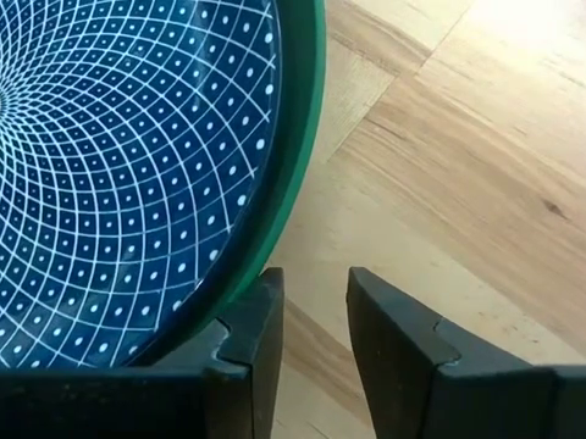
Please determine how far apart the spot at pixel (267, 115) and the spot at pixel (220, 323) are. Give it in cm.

approx. 7.6 centimetres

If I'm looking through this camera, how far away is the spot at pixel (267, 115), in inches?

approx. 5.0 inches

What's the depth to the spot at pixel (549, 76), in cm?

approx. 13.2 centimetres

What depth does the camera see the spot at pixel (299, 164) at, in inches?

approx. 4.8 inches

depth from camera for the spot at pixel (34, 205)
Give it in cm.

approx. 14.5 centimetres

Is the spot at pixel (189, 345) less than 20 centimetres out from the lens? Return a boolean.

true

